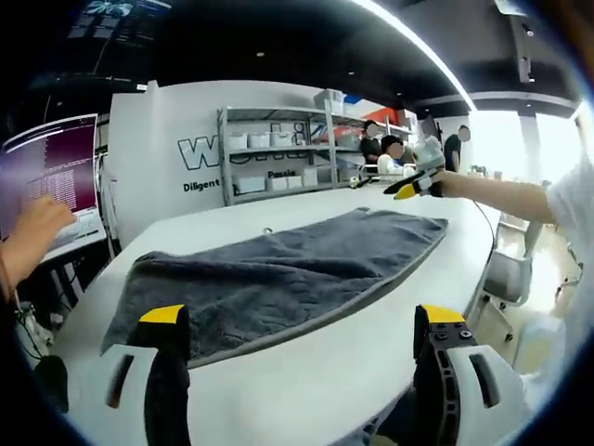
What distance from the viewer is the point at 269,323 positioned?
0.585 ft

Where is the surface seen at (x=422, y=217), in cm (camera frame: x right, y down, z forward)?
(34.4, -1.4, 47.7)

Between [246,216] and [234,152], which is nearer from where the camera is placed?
[246,216]

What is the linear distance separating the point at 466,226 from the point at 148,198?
9.728ft

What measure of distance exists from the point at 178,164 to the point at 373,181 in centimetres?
247.5

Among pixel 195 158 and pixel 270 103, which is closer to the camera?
pixel 195 158

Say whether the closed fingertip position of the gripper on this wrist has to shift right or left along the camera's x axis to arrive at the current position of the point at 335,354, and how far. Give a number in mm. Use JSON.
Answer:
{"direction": "right", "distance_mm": 33}

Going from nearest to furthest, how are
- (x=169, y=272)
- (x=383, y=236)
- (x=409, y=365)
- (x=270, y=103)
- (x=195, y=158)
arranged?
(x=409, y=365) → (x=169, y=272) → (x=383, y=236) → (x=195, y=158) → (x=270, y=103)

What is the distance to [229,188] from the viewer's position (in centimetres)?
211.4

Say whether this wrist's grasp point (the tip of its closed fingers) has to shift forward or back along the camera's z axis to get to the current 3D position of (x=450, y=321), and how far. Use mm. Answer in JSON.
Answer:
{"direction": "back", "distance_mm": 54}

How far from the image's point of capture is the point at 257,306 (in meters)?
0.20

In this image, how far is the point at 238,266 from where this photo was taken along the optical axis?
270mm

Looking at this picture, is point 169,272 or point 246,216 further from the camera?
point 246,216

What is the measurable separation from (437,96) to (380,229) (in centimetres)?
549.2

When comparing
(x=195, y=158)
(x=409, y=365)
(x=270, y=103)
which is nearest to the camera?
(x=409, y=365)

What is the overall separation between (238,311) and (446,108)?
654.3 cm

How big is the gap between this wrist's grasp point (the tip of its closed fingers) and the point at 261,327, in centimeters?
8.1

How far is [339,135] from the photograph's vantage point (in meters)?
3.26

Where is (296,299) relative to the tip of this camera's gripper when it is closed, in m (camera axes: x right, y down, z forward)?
(-0.002, 0.037, 0.089)

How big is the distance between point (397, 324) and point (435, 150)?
0.40 m

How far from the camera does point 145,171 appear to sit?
1.90 meters

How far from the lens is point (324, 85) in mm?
3094

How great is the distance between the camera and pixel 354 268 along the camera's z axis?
254mm

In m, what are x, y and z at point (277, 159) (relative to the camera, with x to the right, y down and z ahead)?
(-0.361, -1.019, 3.042)

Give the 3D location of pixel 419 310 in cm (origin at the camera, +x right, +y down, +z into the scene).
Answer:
(7.2, 5.4, 9.5)

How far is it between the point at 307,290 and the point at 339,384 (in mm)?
127

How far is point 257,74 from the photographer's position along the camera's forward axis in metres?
2.43
